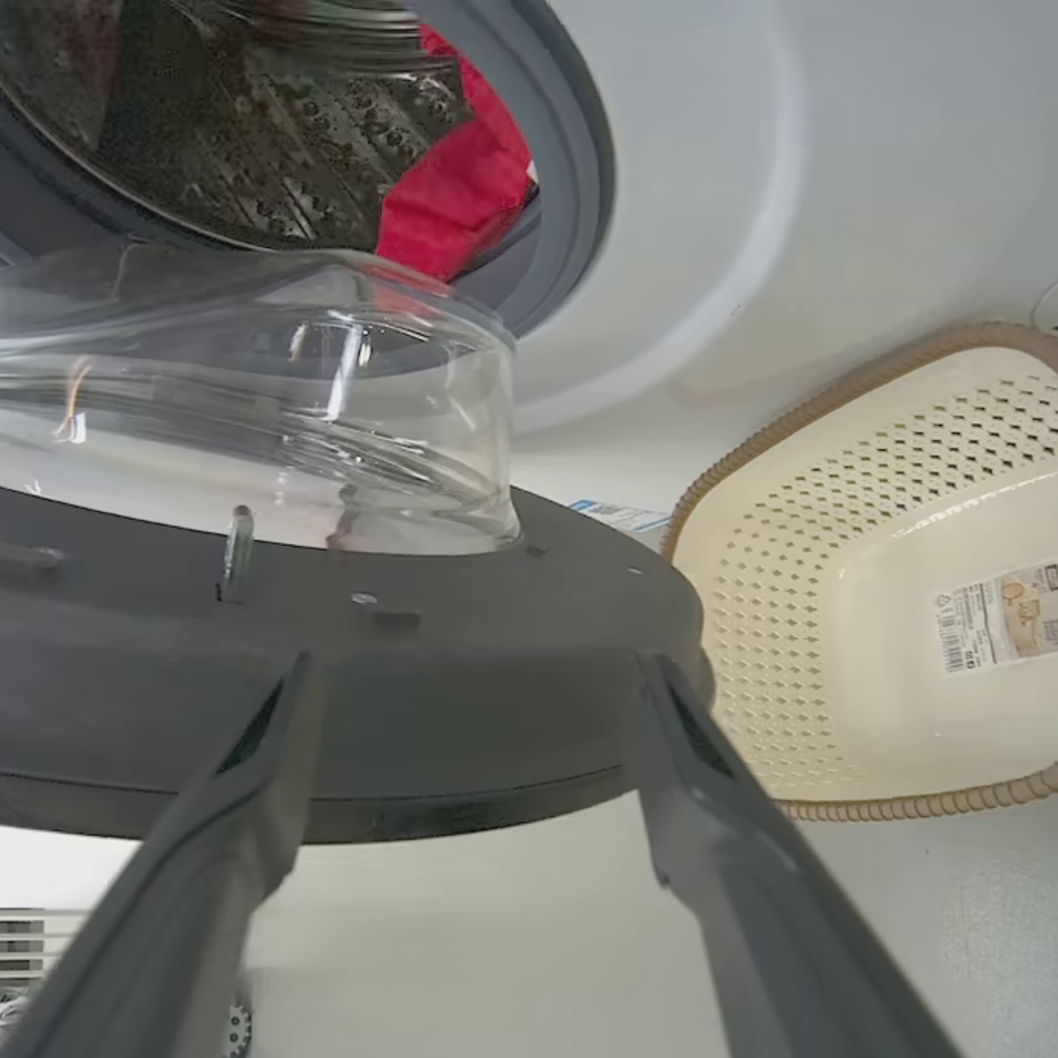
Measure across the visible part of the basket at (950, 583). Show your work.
Real span: about 22.5 cm
Edge pixels: (879, 361), (1021, 802)
Span in pixels = sqrt((1021 - 879)^2 + (802 - 361)^2) = 463 px
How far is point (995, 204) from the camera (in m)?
0.276
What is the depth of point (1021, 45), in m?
0.211
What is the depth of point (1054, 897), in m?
0.395
